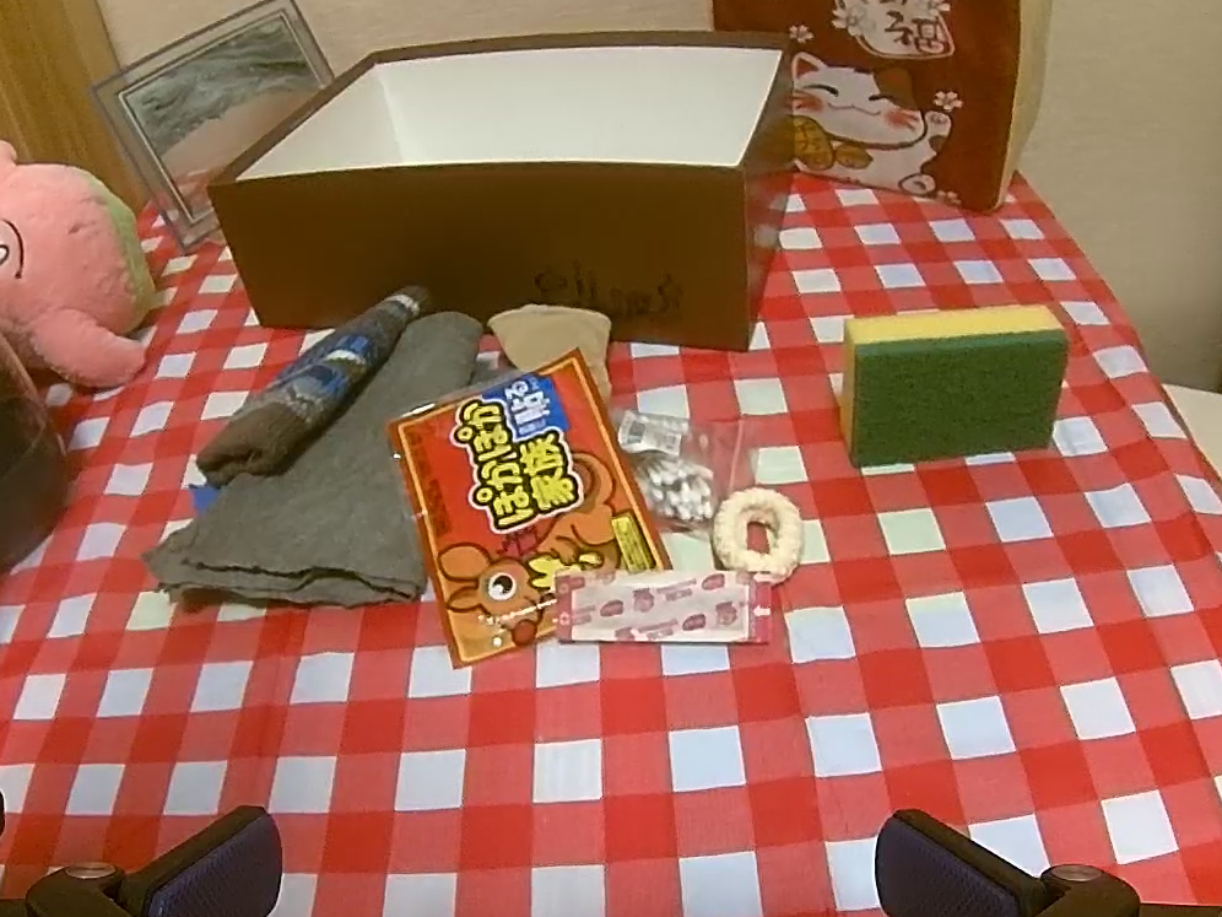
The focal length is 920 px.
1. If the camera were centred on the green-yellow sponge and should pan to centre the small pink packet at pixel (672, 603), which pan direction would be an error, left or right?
Right
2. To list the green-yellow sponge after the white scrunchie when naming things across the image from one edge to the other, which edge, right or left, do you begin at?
Left
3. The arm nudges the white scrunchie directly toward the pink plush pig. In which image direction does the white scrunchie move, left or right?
Left
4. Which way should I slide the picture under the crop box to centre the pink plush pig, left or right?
Right
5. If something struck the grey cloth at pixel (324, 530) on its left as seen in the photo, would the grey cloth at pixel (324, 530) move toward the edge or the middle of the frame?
The middle
